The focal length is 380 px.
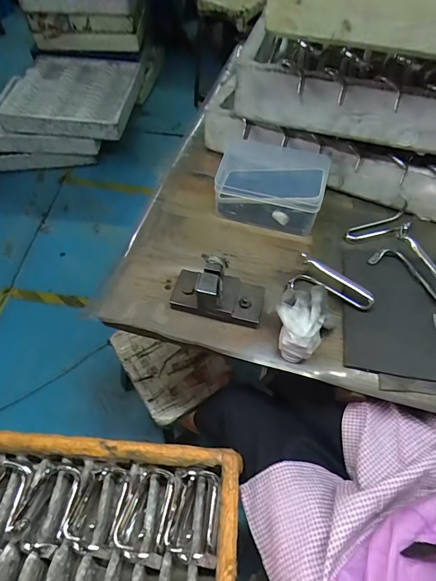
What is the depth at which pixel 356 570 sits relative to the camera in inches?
16.20

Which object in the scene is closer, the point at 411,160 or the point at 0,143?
the point at 411,160

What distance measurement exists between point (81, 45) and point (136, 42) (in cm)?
32.2

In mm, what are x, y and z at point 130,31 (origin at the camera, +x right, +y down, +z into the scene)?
(-437, -1298, 1894)

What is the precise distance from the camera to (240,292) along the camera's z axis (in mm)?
551

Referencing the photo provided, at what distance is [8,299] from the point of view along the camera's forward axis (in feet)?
4.92

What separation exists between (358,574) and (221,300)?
1.129 ft

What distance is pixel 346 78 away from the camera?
0.54 metres

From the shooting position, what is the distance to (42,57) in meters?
2.01

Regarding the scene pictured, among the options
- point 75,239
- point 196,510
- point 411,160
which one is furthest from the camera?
point 75,239

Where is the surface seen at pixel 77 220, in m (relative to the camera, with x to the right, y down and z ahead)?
(-0.654, -0.328, 1.764)

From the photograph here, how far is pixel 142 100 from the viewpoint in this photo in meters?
2.16

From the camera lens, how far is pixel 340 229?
2.201ft

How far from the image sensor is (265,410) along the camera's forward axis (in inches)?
24.22

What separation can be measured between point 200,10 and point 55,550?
2.15 m

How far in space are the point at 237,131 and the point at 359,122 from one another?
0.22 meters

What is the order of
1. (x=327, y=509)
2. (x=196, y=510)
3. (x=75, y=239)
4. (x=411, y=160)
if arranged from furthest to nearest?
(x=75, y=239), (x=411, y=160), (x=196, y=510), (x=327, y=509)

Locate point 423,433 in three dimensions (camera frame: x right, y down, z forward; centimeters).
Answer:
(28.7, 20.0, 52.9)

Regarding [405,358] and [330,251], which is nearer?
[405,358]

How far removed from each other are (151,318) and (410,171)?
479 millimetres

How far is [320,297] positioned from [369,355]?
0.354 feet

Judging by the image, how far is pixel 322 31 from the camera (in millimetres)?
441

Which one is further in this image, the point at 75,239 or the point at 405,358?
the point at 75,239
